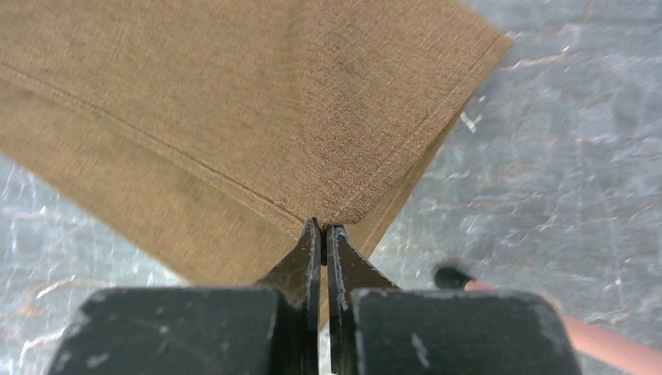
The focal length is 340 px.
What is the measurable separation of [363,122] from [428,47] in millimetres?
61

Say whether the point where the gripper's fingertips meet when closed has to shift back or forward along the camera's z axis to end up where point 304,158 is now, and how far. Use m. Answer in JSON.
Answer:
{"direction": "forward", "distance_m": 0.030}

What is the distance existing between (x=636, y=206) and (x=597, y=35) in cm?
12.5

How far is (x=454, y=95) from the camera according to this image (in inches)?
7.30

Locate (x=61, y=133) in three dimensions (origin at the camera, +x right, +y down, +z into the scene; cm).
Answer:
(-19.9, -4.1, 24.8)

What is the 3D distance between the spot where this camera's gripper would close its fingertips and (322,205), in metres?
0.02

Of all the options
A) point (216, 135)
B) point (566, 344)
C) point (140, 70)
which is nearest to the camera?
point (566, 344)

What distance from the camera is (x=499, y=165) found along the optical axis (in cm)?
24.2

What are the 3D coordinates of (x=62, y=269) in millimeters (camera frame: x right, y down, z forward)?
(-204, 62, 255)

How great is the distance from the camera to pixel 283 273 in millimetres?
87

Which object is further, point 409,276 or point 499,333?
point 409,276

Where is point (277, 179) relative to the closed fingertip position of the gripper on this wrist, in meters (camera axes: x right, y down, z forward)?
(-0.026, -0.022, 0.033)

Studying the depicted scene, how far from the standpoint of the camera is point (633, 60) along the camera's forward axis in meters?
0.24

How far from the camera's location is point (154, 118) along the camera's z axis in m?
0.23

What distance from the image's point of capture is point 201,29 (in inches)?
8.85

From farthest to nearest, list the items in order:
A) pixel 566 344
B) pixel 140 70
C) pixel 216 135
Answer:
pixel 140 70, pixel 216 135, pixel 566 344

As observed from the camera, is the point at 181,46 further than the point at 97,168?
No

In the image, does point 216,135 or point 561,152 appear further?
point 561,152

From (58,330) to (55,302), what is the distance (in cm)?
2.1

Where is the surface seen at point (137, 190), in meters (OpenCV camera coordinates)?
(-0.141, 0.001, 0.247)

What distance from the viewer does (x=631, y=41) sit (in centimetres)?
23.8

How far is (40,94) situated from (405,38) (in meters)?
0.26

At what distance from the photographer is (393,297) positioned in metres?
0.03

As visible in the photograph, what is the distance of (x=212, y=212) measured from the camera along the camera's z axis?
24.4cm

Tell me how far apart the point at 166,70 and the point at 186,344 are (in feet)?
0.78

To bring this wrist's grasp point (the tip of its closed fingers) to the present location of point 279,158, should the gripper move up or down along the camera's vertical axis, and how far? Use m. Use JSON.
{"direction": "up", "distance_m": 0.034}

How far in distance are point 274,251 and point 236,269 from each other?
0.106 feet
